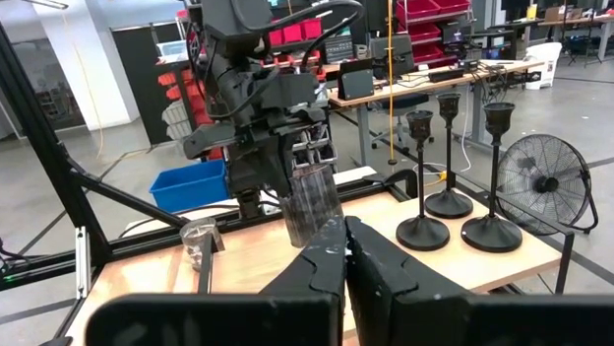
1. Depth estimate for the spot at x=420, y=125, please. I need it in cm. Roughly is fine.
~36 cm.
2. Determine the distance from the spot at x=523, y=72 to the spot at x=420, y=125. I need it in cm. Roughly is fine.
~325 cm.
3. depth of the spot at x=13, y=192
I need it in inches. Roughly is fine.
~145 in.
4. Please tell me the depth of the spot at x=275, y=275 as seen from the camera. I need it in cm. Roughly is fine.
~41 cm.
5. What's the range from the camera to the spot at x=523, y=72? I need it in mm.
~2880 mm.
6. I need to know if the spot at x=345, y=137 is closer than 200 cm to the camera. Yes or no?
No.
